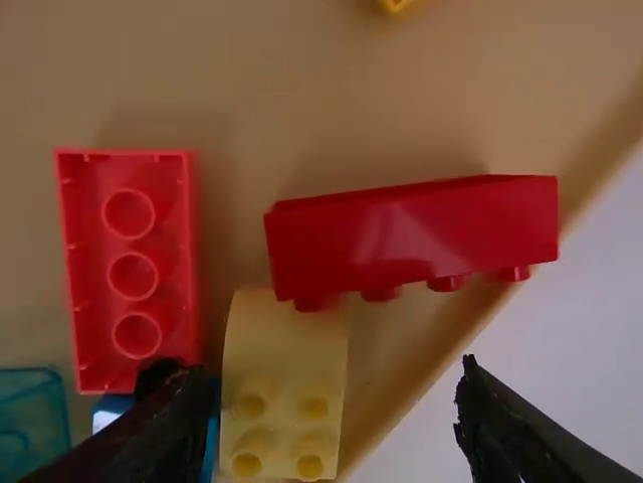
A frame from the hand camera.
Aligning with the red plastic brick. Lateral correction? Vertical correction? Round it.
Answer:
Shift 2 cm to the right and 4 cm up.
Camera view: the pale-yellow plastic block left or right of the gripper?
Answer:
Pretty sure it's left.
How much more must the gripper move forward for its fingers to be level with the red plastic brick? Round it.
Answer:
Still 1 cm.
